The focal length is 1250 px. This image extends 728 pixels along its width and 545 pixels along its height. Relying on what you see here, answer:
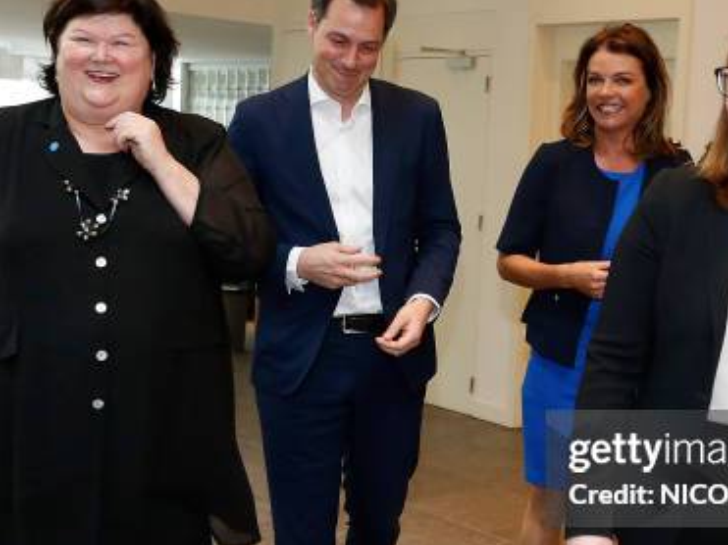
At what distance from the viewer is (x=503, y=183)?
23.4 ft

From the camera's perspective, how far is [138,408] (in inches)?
92.7

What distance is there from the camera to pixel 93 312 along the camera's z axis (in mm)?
2311

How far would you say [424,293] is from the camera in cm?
286

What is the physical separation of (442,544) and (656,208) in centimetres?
293

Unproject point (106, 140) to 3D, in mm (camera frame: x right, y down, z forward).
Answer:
(-482, -248, 2395)

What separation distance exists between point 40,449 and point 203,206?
0.54 metres

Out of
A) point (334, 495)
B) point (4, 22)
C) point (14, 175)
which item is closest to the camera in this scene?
point (14, 175)

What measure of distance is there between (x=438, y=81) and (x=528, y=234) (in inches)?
179

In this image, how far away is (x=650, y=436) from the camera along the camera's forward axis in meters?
2.02

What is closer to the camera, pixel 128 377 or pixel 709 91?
pixel 128 377

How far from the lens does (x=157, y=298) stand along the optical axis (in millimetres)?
2365

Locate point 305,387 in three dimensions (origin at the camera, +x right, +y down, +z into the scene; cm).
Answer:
(-13, 26, 282)

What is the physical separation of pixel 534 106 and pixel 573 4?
1.95ft

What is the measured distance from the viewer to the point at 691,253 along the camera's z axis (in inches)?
78.8

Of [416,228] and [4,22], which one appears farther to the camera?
[4,22]

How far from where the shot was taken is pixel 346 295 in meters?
2.87

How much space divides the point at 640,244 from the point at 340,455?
3.51 feet

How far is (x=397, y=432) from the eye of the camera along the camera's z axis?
2.93 meters

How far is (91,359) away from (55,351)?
2.5 inches

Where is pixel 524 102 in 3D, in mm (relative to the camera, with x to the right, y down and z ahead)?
(897, -945, 6968)

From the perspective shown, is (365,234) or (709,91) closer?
(365,234)

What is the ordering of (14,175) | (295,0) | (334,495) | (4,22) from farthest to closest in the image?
(4,22), (295,0), (334,495), (14,175)
